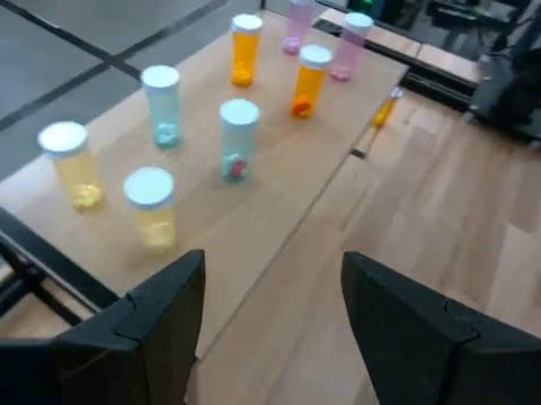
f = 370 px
The distance from the camera to pixel column 399, row 334 is 77 millimetres.
The distance from the camera to pixel column 461, row 34 is 2347 millimetres.
Pixel column 160, row 331 sits 63 millimetres from the camera.
Between pixel column 209, row 264 and pixel column 342, row 372, the object deeper in the scene is pixel column 342, row 372.
The range from the camera to pixel column 200, row 339 is 211 millimetres.
The distance between the lens and pixel column 265, row 269 is 247 millimetres.
Going straight from pixel column 209, row 264 to pixel column 342, row 372 covers 200 millimetres.
